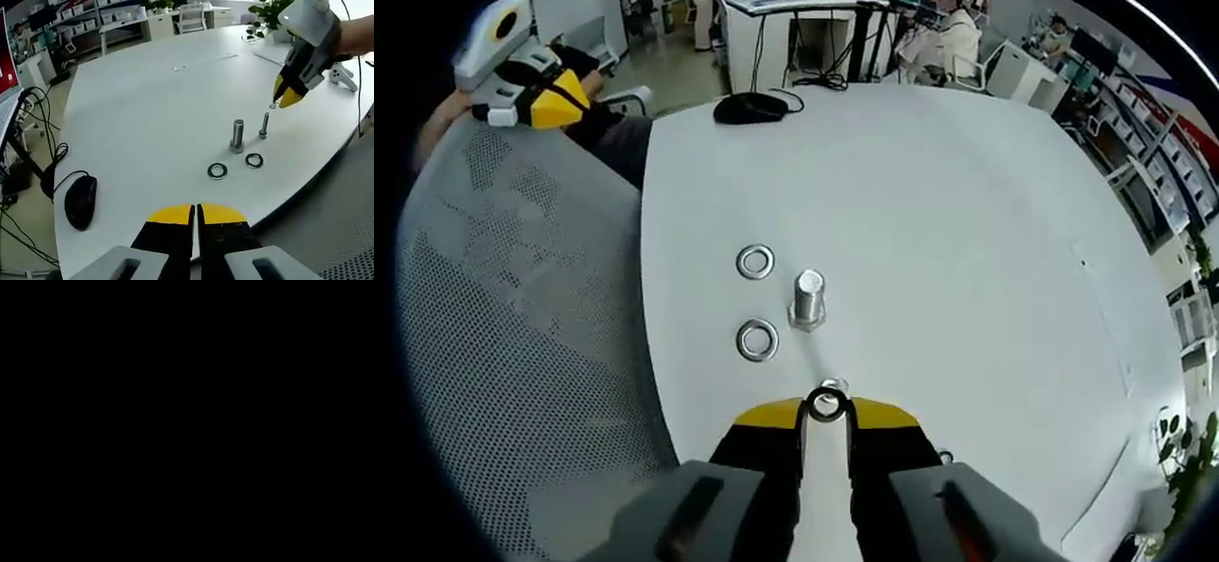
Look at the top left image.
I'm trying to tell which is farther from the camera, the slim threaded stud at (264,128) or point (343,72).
Point (343,72)
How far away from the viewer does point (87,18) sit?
Roughly 385 cm
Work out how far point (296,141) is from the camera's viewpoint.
Roughly 35 cm
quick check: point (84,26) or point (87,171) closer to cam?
Point (87,171)
